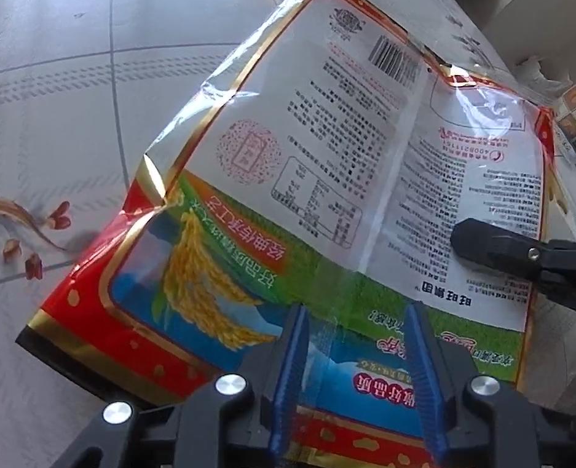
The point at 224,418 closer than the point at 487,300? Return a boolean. True
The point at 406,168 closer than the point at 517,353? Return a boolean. False
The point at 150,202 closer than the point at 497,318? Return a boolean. True
